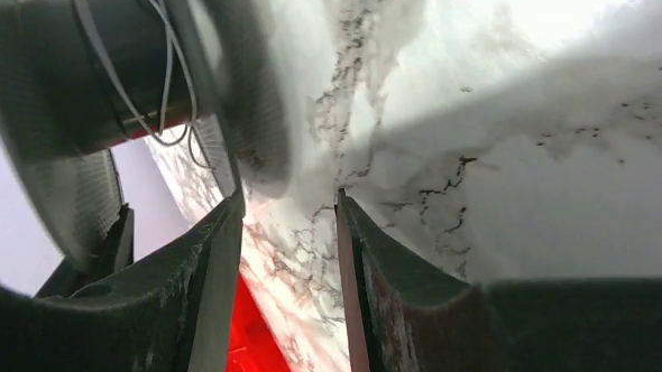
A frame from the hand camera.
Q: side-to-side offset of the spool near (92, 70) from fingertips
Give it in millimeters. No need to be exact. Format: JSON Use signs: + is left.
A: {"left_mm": 88}
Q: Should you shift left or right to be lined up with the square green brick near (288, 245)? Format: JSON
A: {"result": null}
